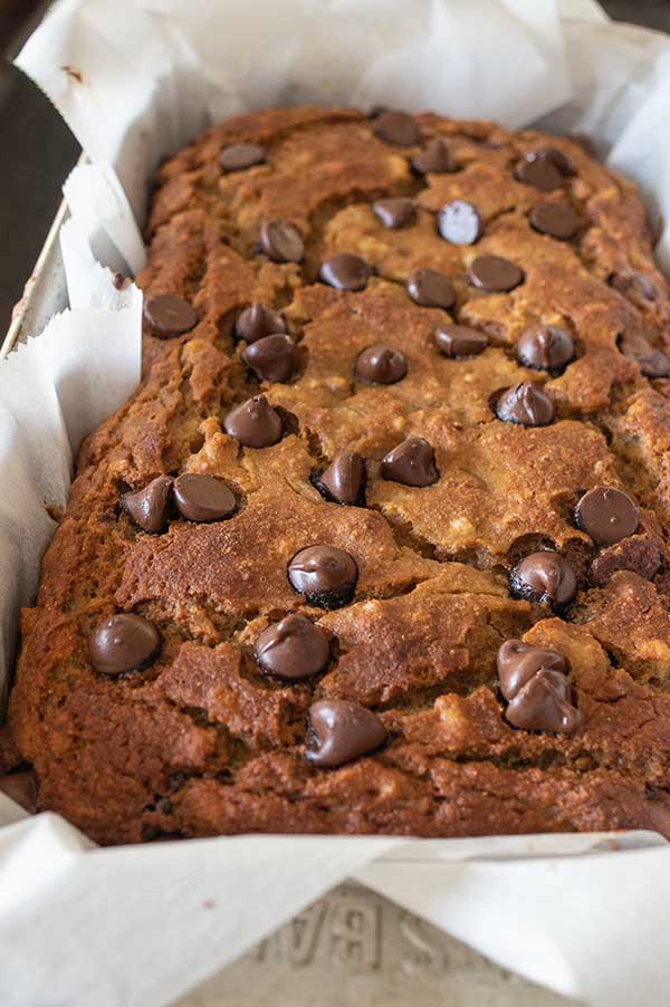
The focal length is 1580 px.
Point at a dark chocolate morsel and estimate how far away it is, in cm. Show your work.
Location: (342, 732)
Edge pixels: (308, 741), (381, 721)
Apparent span = sqrt((381 - 308)^2 + (741 - 721)^2) = 76 px
Actual span: about 1.1 cm
Distance from the camera = focal length * actual span / apparent span = 1580 * 1.1 / 76 = 22.9 cm
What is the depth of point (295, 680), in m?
0.239
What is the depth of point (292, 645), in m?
0.238
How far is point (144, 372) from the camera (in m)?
0.286
